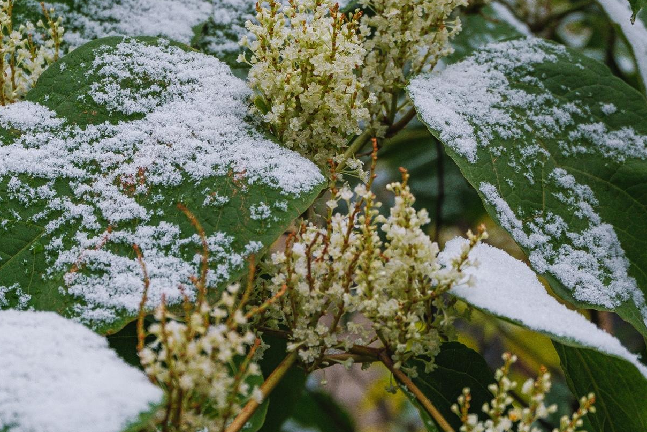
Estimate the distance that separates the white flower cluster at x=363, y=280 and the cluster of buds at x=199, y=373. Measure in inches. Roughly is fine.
3 in
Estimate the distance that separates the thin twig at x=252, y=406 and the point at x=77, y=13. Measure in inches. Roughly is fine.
8 in
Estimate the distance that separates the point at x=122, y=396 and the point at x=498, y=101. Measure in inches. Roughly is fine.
7 in
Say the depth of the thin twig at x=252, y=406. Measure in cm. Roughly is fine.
35 cm
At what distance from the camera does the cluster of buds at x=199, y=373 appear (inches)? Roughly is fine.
13 in
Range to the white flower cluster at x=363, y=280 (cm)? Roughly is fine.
36 cm
